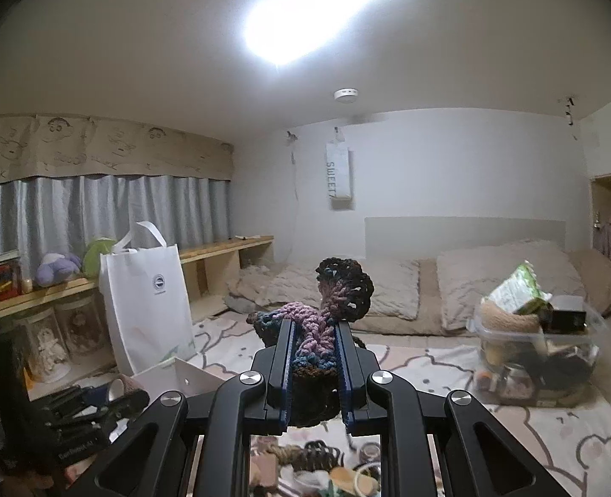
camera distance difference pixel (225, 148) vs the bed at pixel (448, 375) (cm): 100
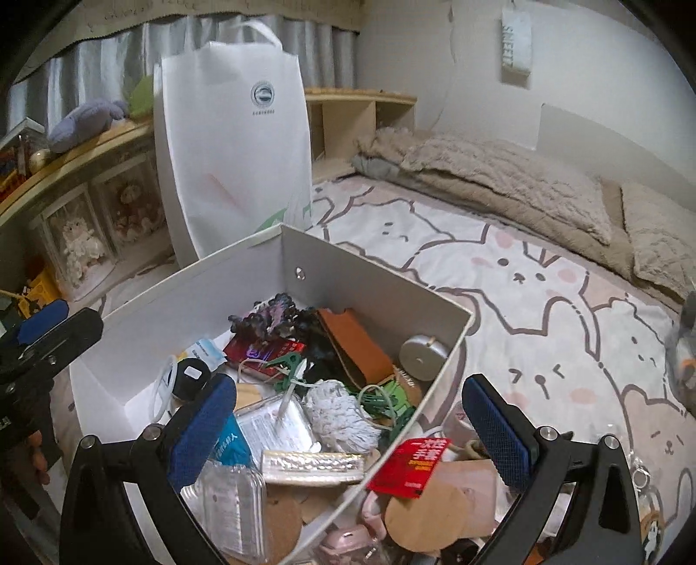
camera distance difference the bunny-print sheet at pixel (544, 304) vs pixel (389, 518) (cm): 22
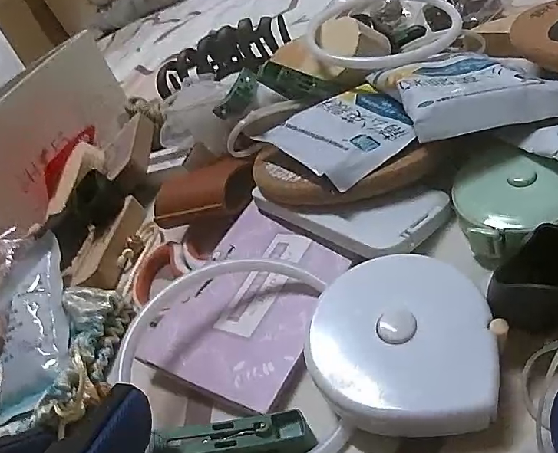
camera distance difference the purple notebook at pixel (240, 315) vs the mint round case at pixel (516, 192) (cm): 3
